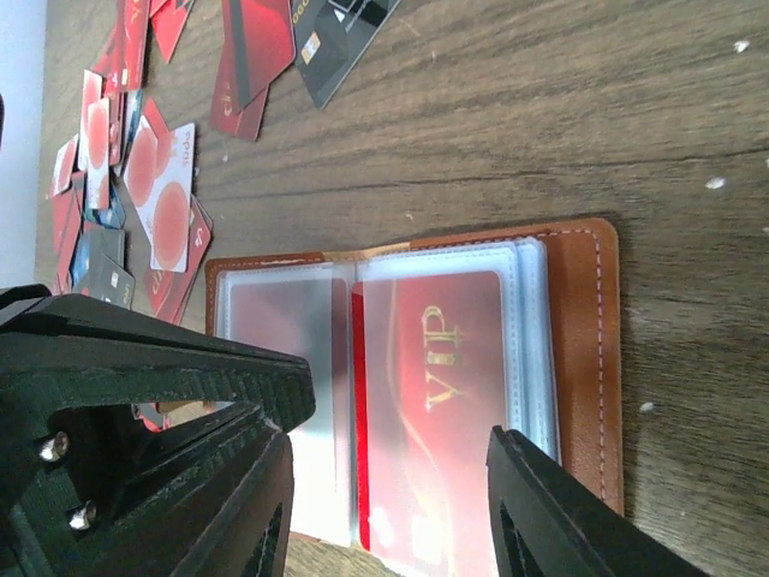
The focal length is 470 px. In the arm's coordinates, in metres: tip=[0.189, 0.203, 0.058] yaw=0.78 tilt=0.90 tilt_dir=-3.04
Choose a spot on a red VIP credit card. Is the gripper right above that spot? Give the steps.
Red VIP credit card: pixel (436, 403)
Where the gripper would land: (486, 430)
Error right in the image ≈ -0.016 m
Error up in the image ≈ 0.006 m
Image right, in the arm's axes = (cos(yaw), sin(yaw)) = (cos(0.78), sin(0.78)) = (0.711, 0.703)
Image up, in the arm's axes = (-sin(yaw), cos(yaw)) = (-0.703, 0.711)
Move = error right × image right + error up × image up = -0.016 × (0.711, 0.703) + 0.006 × (-0.703, 0.711) = (-0.016, -0.007) m
New position = tip + move = (0.189, 0.203) + (-0.016, -0.007) = (0.173, 0.196) m
Distance to move = √((-0.016)² + (-0.007)²) = 0.017 m
Lined up (within 0.02 m)? 0.017 < 0.02, so yes
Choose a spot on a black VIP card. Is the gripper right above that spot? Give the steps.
Black VIP card: pixel (334, 30)
Where the gripper would land: (486, 430)
Error right in the image ≈ -0.069 m
Error up in the image ≈ 0.142 m
Image right, in the arm's axes = (cos(yaw), sin(yaw)) = (cos(0.78), sin(0.78)) = (0.711, 0.703)
Image up, in the arm's axes = (-sin(yaw), cos(yaw)) = (-0.703, 0.711)
Move = error right × image right + error up × image up = -0.069 × (0.711, 0.703) + 0.142 × (-0.703, 0.711) = (-0.149, 0.052) m
New position = tip + move = (0.189, 0.203) + (-0.149, 0.052) = (0.040, 0.255) m
Distance to move = √((-0.149)² + 0.052²) = 0.158 m
Lined up (within 0.02 m)? 0.158 ≥ 0.02, so no
